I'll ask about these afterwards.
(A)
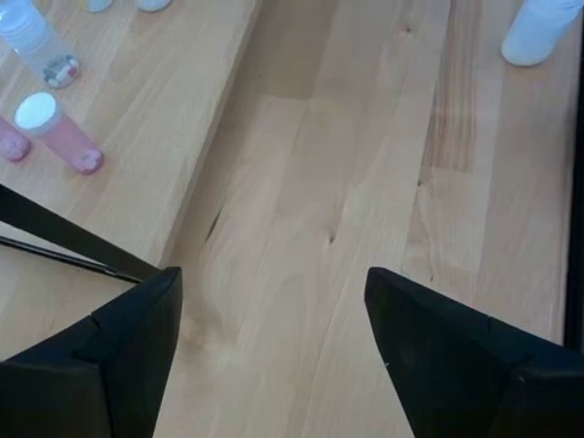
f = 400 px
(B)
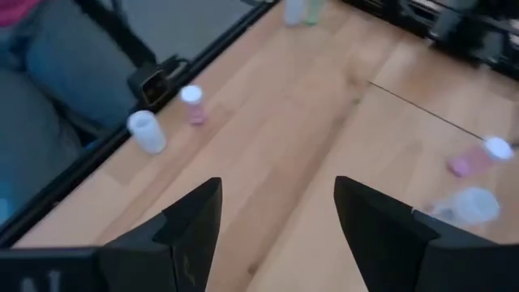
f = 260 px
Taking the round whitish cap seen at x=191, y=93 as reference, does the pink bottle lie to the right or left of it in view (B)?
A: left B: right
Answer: B: right
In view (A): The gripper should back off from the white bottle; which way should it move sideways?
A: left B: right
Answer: B: right
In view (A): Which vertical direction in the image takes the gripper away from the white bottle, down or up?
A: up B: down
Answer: B: down
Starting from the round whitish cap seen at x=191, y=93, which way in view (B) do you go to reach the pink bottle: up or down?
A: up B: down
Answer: B: down
